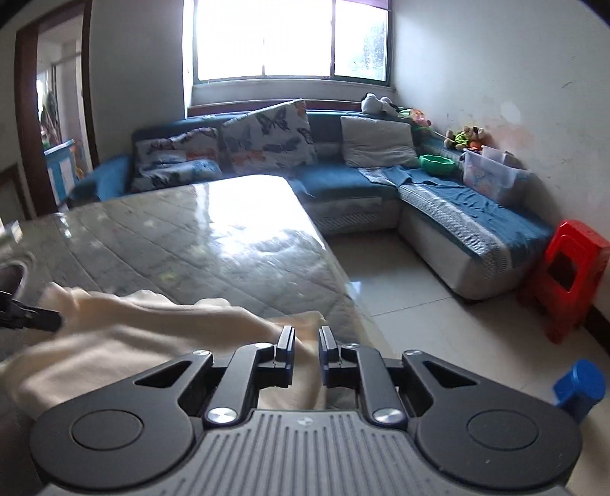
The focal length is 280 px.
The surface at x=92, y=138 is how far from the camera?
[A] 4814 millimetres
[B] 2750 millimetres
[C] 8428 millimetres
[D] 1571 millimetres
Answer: D
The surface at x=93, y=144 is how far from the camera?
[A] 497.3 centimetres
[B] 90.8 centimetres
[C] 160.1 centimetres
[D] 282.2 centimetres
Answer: C
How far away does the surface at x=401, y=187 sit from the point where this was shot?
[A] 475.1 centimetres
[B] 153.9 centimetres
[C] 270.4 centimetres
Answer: B
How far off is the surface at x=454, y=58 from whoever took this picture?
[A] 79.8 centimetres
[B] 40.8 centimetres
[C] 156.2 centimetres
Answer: C
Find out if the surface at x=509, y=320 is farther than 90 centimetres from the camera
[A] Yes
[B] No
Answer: A
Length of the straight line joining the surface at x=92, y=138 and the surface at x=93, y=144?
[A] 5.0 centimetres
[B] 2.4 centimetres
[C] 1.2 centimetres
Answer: A
